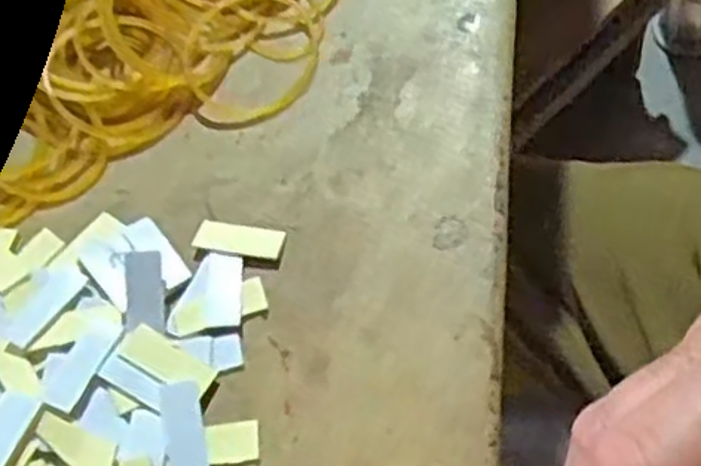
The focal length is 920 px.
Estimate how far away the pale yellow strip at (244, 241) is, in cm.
29.3
